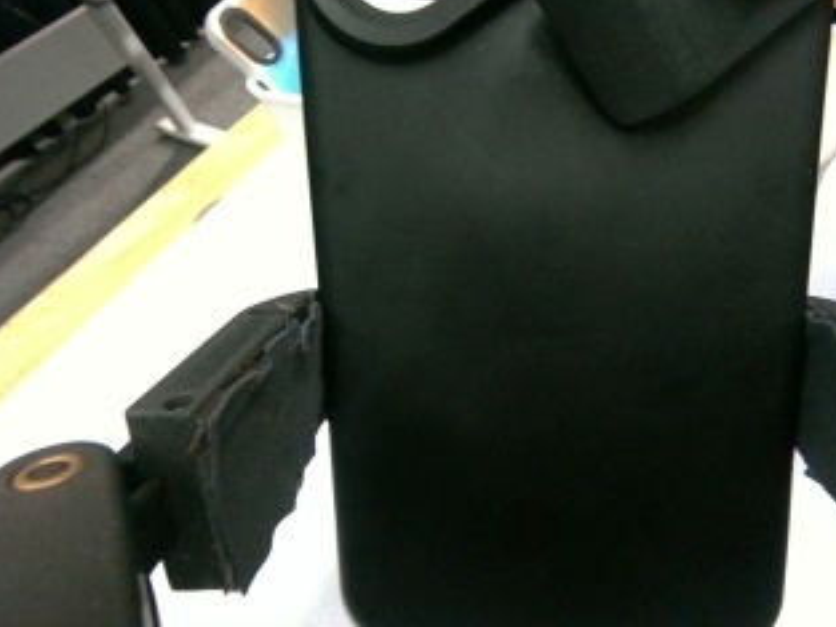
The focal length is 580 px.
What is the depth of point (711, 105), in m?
0.08
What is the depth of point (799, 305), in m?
0.08
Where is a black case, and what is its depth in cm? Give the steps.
Location: (564, 206)
Endpoints: (324, 306), (802, 306)
Apparent span = 802 - 324 = 478 px
Actual span ≈ 6.9 cm
Depth = focal length × actual span / apparent span = 580 × 6.9 / 478 = 8.4 cm
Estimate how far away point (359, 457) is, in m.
0.09
